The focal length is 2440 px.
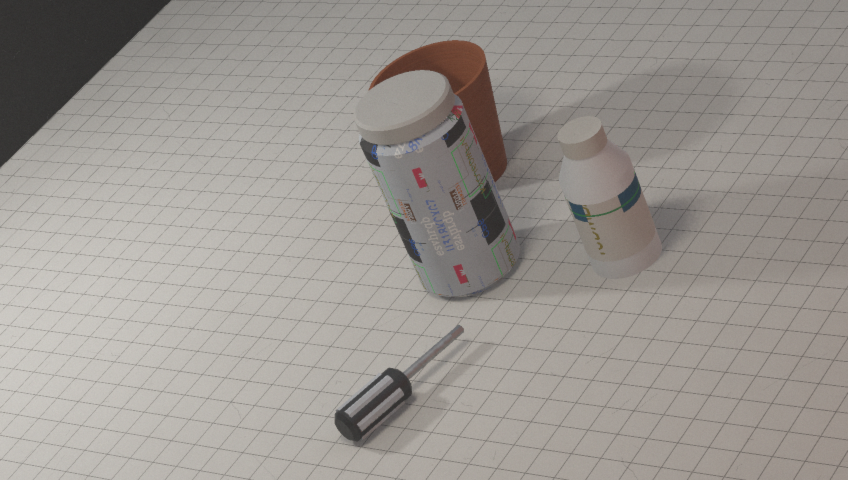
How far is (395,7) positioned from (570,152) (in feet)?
1.640

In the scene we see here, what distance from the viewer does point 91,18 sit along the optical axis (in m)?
2.131

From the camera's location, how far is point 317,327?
1699 mm

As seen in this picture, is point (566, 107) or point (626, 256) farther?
point (566, 107)

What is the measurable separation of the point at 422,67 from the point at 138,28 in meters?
0.470

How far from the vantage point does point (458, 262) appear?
1643 millimetres

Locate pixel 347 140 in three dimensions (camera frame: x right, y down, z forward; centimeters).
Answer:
(-5.9, -7.7, 189.3)

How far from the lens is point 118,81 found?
2.113 m

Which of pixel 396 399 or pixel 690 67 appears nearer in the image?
pixel 396 399

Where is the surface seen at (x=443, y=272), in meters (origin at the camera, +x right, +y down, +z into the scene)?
(0.013, 0.022, 1.650)

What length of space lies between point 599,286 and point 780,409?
8.01 inches

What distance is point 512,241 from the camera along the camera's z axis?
1665 millimetres

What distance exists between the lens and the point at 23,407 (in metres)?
1.748

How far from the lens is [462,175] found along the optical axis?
1615 mm

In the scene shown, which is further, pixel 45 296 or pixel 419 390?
pixel 45 296

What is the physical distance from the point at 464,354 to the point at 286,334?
0.154 m

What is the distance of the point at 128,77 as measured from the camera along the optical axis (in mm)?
2113

